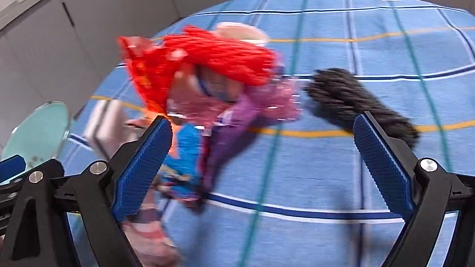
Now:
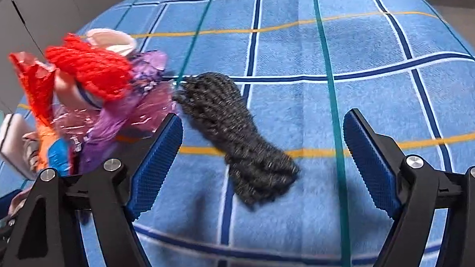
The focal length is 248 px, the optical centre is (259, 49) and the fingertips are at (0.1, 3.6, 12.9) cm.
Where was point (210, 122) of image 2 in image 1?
[347, 105]
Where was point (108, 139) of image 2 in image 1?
[246, 123]
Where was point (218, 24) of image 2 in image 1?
[315, 33]
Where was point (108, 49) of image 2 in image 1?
[239, 43]
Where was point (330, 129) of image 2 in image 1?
[430, 112]
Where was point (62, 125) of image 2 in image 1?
[184, 110]
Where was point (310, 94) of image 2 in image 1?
[408, 89]
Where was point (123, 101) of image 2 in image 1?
[260, 89]
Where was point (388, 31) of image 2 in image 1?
[458, 41]
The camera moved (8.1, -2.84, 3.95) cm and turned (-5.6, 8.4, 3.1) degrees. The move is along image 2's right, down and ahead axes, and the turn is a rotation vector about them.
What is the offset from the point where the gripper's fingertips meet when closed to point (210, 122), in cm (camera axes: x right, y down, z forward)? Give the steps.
In image 1: (347, 105)
Lens distortion: too large to triangulate
Depth ≈ 16.8 cm
Right of the camera ≈ -3.5 cm
Down from the camera ≈ 5.1 cm
Offset = (right, down, depth) - fingertips = (-3.5, 5.1, 16.8) - (0.1, 3.6, 12.9) = (-3.6, 1.5, 3.9) cm
Between the fingers? no
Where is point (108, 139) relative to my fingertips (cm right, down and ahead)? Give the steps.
In image 1: (246, 123)
Lens distortion: too large to triangulate
Depth ≈ 16.3 cm
Right of the camera ≈ -12.1 cm
Down from the camera ≈ 7.2 cm
Offset = (right, down, depth) - fingertips = (-12.1, 7.2, 16.3) - (0.1, 3.6, 12.9) = (-12.2, 3.6, 3.4) cm
Between the fingers? no
